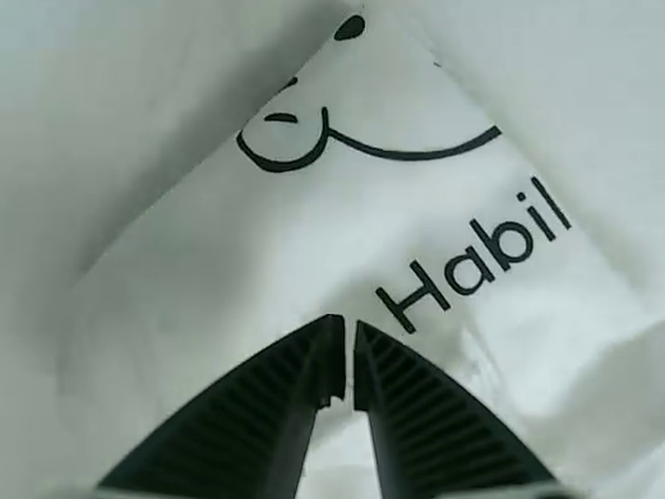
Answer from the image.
Report the depth value at point (599, 272). (Unit: centimetres) Tell me briefly.
Answer: It's 18.3 centimeters away.
Report the depth value at point (243, 232). (Unit: centimetres) Tell me briefly.
Answer: It's 17.1 centimeters away.
Report the depth value at point (484, 218). (Unit: centimetres) Tell me briefly.
Answer: It's 17.8 centimeters away.
Report the depth value at point (511, 193). (Unit: centimetres) Tell me briefly.
Answer: It's 17.8 centimeters away.
Report the depth value at point (55, 93). (Unit: centimetres) Tell me briefly.
Answer: It's 18.9 centimeters away.
